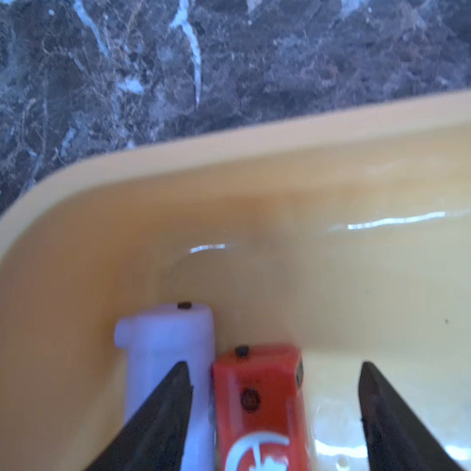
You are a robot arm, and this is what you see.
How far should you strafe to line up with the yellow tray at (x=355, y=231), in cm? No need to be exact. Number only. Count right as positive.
+4

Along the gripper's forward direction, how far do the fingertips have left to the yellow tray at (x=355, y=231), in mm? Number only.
57

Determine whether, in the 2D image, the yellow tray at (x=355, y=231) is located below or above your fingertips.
above

